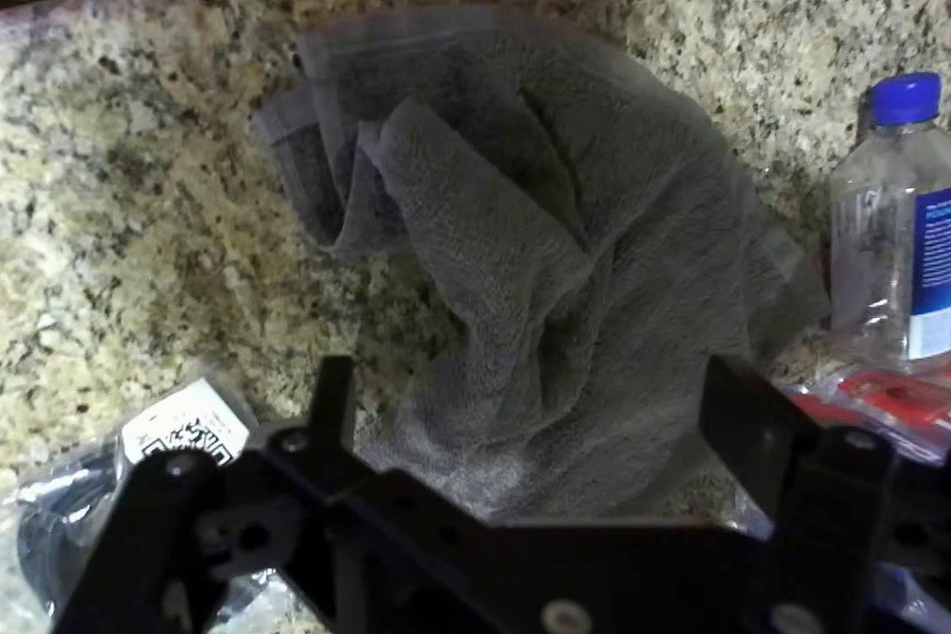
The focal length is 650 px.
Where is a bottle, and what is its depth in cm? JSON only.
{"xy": [903, 177], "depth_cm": 36.1}
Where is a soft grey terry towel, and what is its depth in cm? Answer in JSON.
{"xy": [483, 146], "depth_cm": 30.7}
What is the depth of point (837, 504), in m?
0.092
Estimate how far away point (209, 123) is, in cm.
29.9
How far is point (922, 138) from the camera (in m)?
0.360
